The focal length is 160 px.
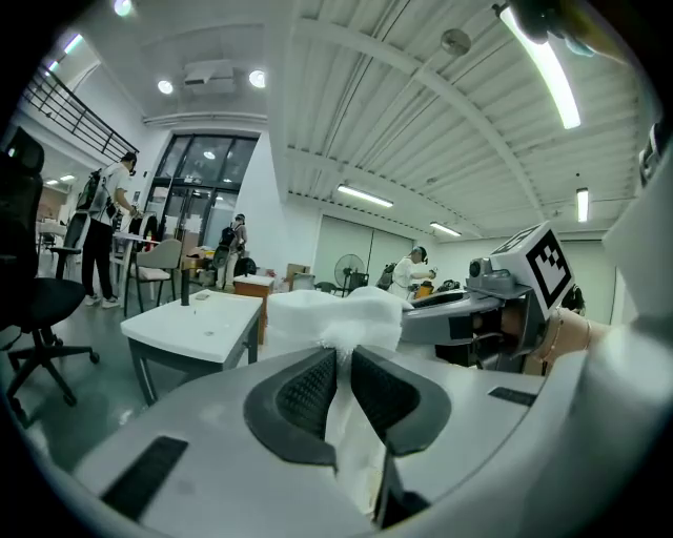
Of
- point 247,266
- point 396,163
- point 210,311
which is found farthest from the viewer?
point 247,266

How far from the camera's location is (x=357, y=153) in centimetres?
220.8

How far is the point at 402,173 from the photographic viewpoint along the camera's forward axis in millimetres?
2521

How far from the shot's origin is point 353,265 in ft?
12.44

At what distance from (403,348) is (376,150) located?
2.72m

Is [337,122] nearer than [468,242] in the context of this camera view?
Yes

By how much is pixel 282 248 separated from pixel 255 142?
357.7cm

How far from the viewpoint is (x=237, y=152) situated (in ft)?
12.07

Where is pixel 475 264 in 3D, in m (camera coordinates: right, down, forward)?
(0.154, -0.006, 0.150)

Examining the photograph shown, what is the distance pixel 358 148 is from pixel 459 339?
8.981 ft

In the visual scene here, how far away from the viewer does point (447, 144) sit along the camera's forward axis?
1527 mm

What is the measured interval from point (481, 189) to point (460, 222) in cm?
169.2

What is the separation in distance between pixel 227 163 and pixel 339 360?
19.167 feet

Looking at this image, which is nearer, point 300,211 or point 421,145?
point 421,145

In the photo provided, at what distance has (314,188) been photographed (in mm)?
3652

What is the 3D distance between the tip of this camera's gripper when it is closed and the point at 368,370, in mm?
27

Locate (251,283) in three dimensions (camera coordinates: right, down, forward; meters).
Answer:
(-1.006, 0.159, 1.665)

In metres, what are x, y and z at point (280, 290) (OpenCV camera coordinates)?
(-1.412, 0.500, 3.567)

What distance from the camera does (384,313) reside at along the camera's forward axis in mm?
114

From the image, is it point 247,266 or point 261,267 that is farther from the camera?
point 261,267

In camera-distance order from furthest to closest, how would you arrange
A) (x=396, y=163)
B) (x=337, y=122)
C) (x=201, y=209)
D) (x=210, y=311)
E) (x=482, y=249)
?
(x=482, y=249)
(x=201, y=209)
(x=396, y=163)
(x=337, y=122)
(x=210, y=311)

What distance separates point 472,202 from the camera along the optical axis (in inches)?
107.27

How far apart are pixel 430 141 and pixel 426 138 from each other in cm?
8.5

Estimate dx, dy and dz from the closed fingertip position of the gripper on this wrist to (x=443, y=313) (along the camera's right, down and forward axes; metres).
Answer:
(0.071, -0.019, -0.002)

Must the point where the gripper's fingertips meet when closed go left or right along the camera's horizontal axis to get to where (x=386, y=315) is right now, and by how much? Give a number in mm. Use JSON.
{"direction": "right", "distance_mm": 26}

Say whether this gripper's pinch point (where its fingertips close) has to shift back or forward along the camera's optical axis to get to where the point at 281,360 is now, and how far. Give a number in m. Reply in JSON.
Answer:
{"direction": "back", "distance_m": 0.031}

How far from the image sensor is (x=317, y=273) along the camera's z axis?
4.46 metres
